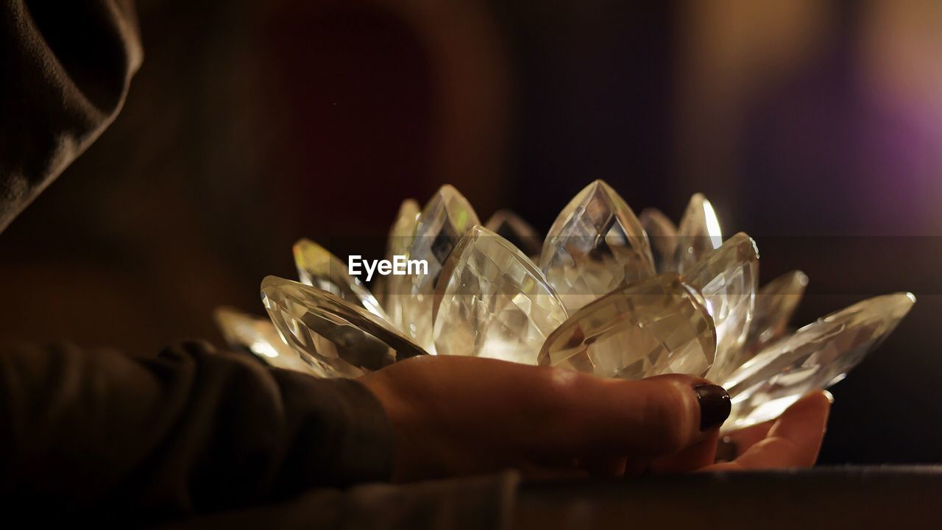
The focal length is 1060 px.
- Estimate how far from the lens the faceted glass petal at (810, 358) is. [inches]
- 14.0 inches
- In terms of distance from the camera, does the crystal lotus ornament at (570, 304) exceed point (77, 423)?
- Yes
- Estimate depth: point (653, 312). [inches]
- 12.5 inches
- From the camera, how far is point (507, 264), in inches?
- 13.3 inches
